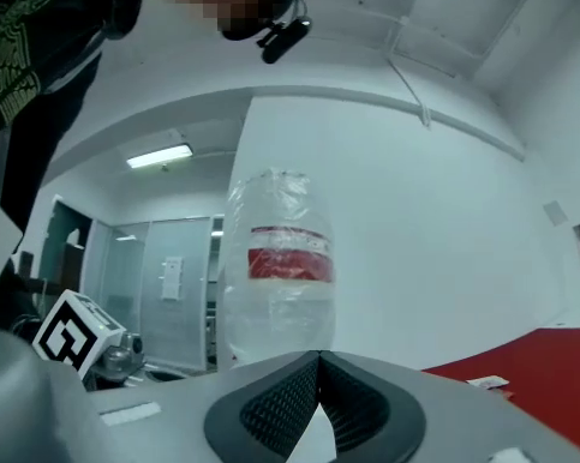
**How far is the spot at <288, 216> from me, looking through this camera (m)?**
0.333 m

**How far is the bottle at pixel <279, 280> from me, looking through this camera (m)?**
0.297 m

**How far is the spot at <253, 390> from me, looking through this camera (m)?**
0.058 m

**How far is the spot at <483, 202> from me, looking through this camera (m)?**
0.591 m

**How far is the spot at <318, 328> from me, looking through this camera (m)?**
0.289 m

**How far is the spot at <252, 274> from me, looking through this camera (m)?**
0.310 m

